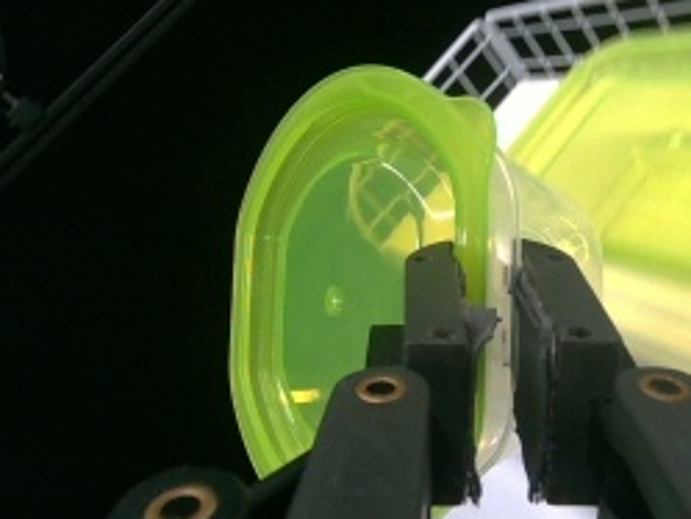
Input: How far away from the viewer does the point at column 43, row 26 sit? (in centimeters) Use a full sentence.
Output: The distance between the lens and the point at column 43, row 26 is 104.9 cm.
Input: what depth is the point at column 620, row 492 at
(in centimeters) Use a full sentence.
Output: The point at column 620, row 492 sits 6.7 cm from the camera.
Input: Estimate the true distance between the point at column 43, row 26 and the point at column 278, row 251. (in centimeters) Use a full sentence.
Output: The distance separating the point at column 43, row 26 and the point at column 278, row 251 is roughly 102.6 cm.
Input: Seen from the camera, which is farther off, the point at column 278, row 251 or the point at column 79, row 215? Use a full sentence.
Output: Depth comparison of the point at column 278, row 251 and the point at column 79, row 215: the farther is the point at column 79, row 215.
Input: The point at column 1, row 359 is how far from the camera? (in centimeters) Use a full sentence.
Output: In camera coordinates, the point at column 1, row 359 has a depth of 114.6 cm.
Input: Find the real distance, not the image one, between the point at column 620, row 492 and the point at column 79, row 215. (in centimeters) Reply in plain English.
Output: Straight-line distance, the point at column 620, row 492 to the point at column 79, row 215: 117.7 cm.
